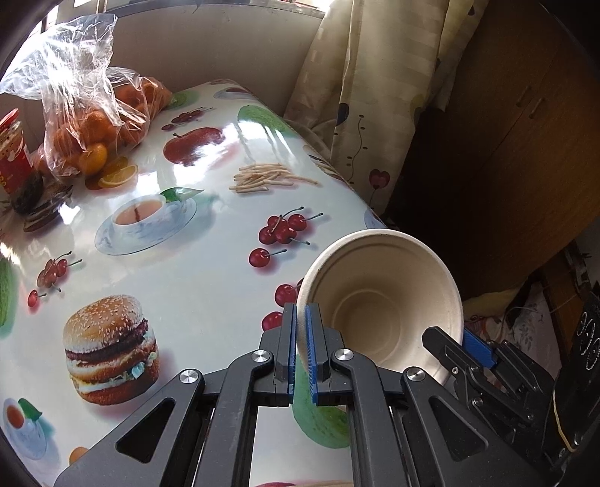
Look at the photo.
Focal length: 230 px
- From the camera's point of view, is the curtain at (359, 93) or the bowl at (379, 299) farther away?
- the curtain
- Distance from camera to the table at (210, 284): does it exceed 80 mm?
- yes
- Give the depth of pixel (233, 295) relative to the camera. [mm]
- 170 mm
- From where the camera stands, is pixel (238, 381) or pixel (255, 238) closer?
- pixel (238, 381)
- What is the distance between the camera and pixel (353, 368), in mm?
- 72 mm
- The table at (210, 284) from the curtain at (359, 93), distance, in mm?
- 364 mm
